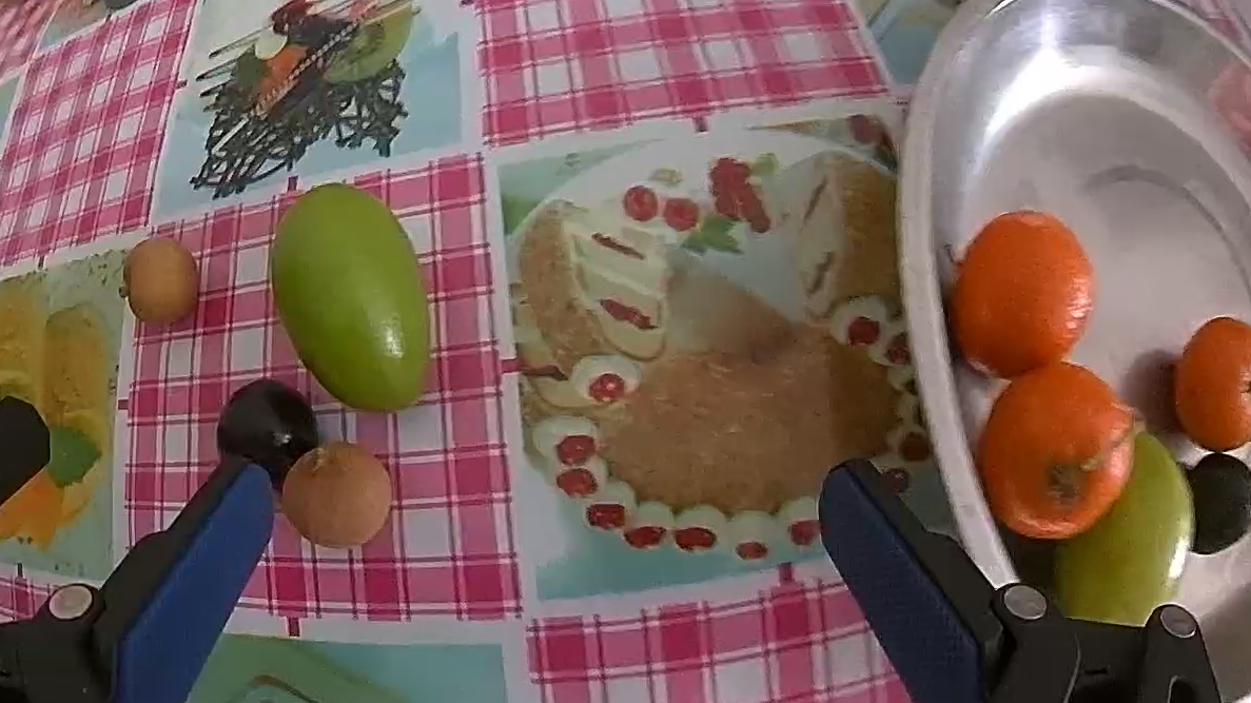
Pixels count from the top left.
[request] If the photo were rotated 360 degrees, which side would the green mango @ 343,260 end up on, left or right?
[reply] left
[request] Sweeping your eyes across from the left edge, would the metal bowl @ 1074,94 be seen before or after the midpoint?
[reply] after
